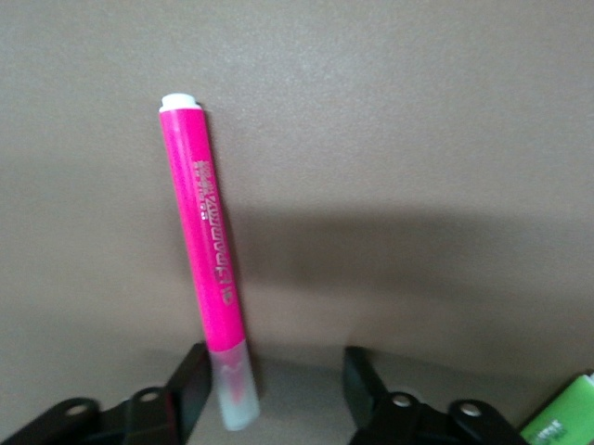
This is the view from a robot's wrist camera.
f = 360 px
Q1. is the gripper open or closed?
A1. the gripper is open, with a gap between its two fingers.

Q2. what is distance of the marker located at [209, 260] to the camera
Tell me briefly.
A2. 13.6 centimeters from the camera.

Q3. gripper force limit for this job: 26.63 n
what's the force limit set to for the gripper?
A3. 26.63 n

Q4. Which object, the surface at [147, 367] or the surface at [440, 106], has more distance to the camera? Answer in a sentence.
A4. The surface at [147, 367] is further.

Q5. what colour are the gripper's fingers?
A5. black

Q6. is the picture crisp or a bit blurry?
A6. a bit blurry

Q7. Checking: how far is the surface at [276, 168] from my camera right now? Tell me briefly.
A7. Maybe 13.7 centimeters.

